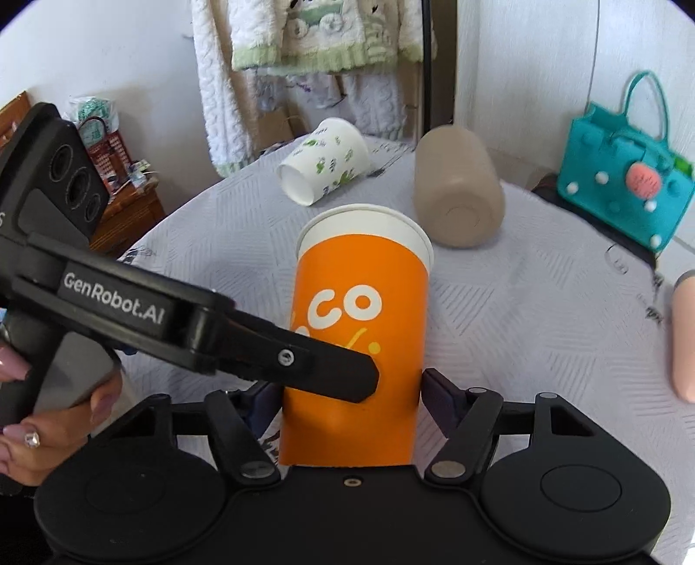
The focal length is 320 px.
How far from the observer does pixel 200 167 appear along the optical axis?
4.230ft

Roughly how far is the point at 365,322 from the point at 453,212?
0.153 m

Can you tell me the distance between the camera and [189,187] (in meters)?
1.305

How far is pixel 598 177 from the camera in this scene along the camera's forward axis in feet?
1.537

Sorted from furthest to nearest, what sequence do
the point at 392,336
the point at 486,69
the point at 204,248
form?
the point at 486,69
the point at 204,248
the point at 392,336

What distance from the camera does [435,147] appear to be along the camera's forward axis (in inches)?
9.97

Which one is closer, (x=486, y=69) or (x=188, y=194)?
(x=486, y=69)

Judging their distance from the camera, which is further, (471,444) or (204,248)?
(204,248)

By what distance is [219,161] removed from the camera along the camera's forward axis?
84.5 centimetres

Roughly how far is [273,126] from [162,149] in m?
0.499

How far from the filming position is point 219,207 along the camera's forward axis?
1.088 ft

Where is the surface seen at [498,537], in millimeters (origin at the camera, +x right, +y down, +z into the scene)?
(24, 37, 37)

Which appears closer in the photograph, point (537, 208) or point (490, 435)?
point (490, 435)

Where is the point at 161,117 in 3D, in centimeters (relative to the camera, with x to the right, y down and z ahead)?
(-78.4, -77.8, 101.5)

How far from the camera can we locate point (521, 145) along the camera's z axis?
699mm

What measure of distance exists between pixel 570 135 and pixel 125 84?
143.6 centimetres

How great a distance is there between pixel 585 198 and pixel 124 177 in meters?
1.318

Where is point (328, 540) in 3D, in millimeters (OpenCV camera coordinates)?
(-3, 36, 40)

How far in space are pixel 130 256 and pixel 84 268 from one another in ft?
0.933

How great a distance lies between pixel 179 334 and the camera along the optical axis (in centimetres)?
7.3

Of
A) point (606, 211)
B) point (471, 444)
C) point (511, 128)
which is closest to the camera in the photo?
point (471, 444)

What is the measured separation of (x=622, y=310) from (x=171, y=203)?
158.2 centimetres

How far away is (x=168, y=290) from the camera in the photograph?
69 millimetres
